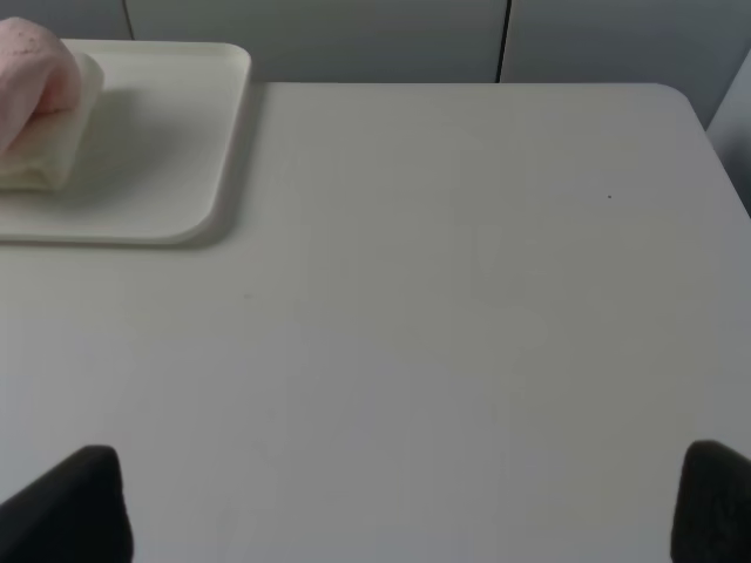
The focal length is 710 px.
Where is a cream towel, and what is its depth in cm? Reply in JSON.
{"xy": [41, 146], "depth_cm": 51.5}
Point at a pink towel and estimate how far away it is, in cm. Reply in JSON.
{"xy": [34, 65], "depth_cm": 48.8}
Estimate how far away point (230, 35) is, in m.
0.670
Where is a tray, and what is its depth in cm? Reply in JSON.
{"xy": [154, 154], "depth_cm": 55.6}
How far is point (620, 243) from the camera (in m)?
0.514
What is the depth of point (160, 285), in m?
0.473
